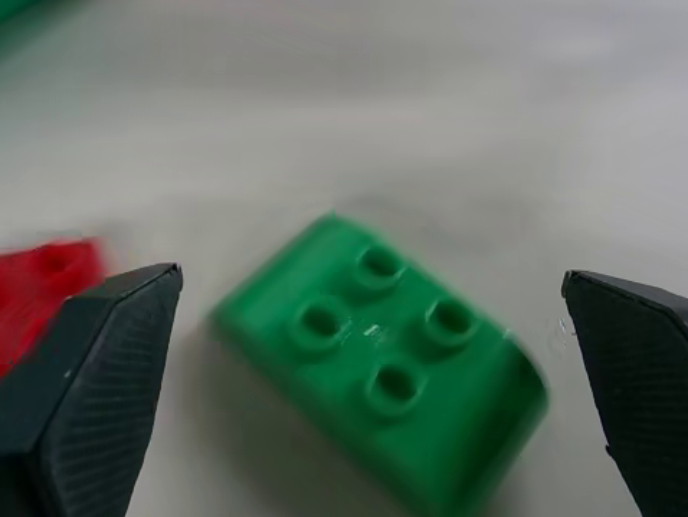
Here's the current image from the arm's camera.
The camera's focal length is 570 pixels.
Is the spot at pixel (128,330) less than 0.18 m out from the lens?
Yep.
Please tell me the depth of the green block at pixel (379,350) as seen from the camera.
I'd estimate 0.102 m.
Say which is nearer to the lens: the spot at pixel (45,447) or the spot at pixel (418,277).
Should be the spot at pixel (45,447).
